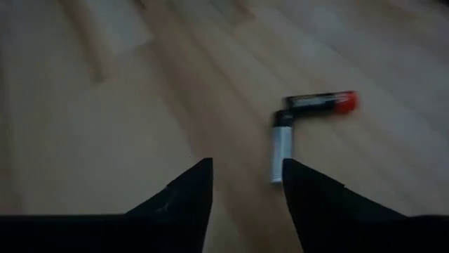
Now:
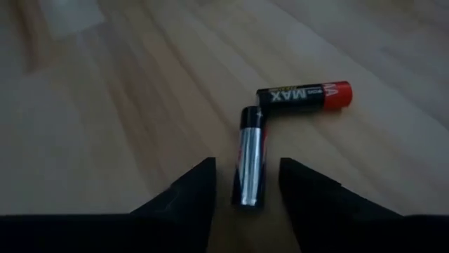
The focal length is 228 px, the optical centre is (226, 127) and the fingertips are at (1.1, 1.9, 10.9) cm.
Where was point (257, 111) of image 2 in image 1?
[285, 114]
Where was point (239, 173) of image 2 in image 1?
[272, 160]
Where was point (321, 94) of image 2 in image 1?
[332, 101]
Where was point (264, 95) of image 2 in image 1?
[291, 102]
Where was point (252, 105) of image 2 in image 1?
[281, 109]
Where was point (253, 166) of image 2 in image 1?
[284, 154]
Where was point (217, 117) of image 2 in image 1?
[253, 118]
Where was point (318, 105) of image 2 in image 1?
[332, 109]
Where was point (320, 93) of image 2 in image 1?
[331, 101]
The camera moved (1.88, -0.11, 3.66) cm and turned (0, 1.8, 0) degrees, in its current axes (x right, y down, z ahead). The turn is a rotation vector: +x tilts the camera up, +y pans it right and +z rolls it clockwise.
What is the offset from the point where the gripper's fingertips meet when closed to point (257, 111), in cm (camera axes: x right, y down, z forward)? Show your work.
Match in image 1: (285, 114)
Lens distortion: small
Corrected for the turn = (285, 114) rotated by (0, -1.8, 0) degrees = (277, 114)
Shift in x = 277 - 257 = 20 px
Pixels from centre = 277 - 226 = 51 px
Depth = (focal length * move right - pixels from centre * move ahead) / shift = (228 * 1.88 - 51 * 3.66) / 20 = (428.64 - 186.66) / 20 = 241.98 / 20 = 12.1 cm
Right of the camera = (x - centre x) * depth / focal length = (257 - 226) * 12.1 / 228 = 1.6 cm
Down from the camera = (y - centre y) * depth / focal length = (111 - 127) * 12.1 / 228 = -0.8 cm
From the fingertips = (right, down, depth) - fingertips = (1.6, -0.8, 12.1) - (1.1, 1.9, 10.9) = (0.5, -2.7, 1.2) cm
Would closing now pinch that exact spot? no
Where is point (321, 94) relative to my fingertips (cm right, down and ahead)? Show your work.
Match in image 1: (332, 101)
Lens distortion: small
Corrected for the turn = (332, 101) rotated by (0, -1.8, 0) degrees = (323, 101)
Shift in y = 101 - 94 = 7 px, too small to triangulate
Estimated depth: about 11.5 cm
Right of the camera = (x - centre x) * depth / focal length = (321 - 226) * 11.5 / 228 = 4.8 cm
Down from the camera = (y - centre y) * depth / focal length = (94 - 127) * 11.5 / 228 = -1.7 cm
From the fingertips = (right, down, depth) - fingertips = (4.8, -1.7, 11.5) - (1.1, 1.9, 10.9) = (3.7, -3.6, 0.6) cm
Would closing now pinch that exact spot? no
